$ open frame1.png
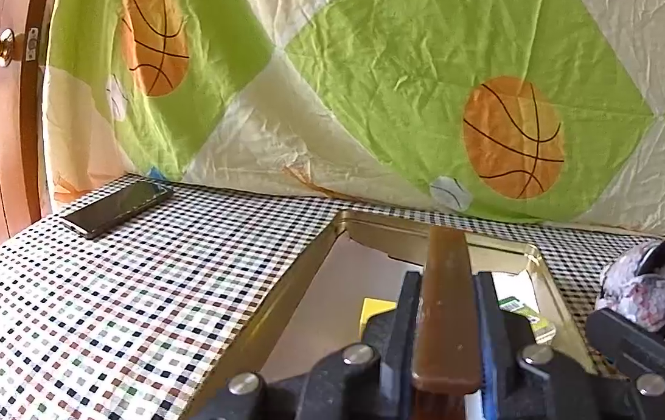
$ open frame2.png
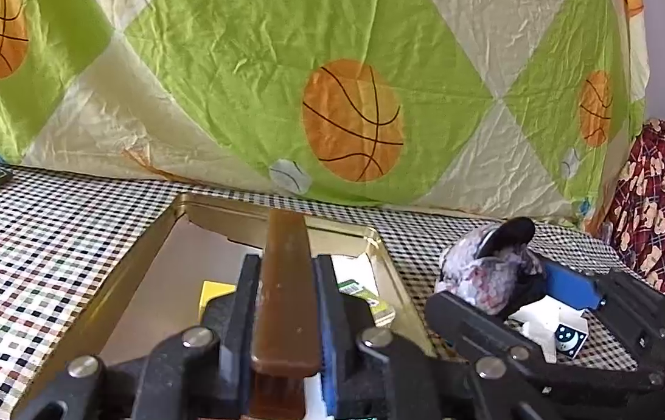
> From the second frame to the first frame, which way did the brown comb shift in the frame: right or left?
right
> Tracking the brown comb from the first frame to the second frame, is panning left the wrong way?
no
